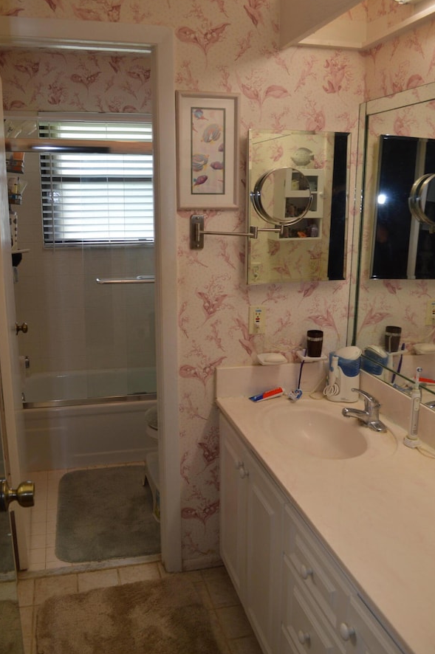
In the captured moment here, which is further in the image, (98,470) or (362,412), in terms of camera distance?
(98,470)

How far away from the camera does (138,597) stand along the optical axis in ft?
7.38

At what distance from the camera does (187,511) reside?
7.86 ft

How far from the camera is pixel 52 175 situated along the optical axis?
3630 mm

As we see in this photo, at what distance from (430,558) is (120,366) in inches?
109

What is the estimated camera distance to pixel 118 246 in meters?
3.69

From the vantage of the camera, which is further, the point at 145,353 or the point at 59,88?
the point at 145,353

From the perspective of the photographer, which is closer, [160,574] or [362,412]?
[362,412]

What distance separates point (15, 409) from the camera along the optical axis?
235 cm

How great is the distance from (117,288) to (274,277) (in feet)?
5.64

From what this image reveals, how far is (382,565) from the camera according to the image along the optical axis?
1187 millimetres

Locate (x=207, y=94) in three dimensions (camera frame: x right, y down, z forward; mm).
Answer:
(-37, -843, 2043)

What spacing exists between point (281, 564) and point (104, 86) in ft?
8.79

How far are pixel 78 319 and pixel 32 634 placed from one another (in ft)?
6.86

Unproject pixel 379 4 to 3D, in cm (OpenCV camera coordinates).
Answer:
(58, -116, 203)

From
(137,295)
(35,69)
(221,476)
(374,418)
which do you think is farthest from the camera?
(137,295)

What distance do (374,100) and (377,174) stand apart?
27 centimetres

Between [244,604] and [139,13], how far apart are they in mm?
2106

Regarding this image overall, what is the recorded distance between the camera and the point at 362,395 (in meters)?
2.08

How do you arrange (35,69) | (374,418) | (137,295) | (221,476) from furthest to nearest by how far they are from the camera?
1. (137,295)
2. (35,69)
3. (221,476)
4. (374,418)

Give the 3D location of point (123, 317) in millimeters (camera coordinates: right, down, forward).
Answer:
(-615, -61, 3716)

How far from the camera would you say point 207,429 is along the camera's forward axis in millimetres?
2335

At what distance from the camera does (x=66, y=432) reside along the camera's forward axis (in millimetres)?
3340
